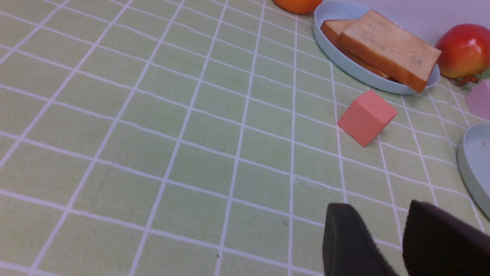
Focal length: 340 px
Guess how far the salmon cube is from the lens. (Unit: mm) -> The camera is 321 mm from the salmon cube.
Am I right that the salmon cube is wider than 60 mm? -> No
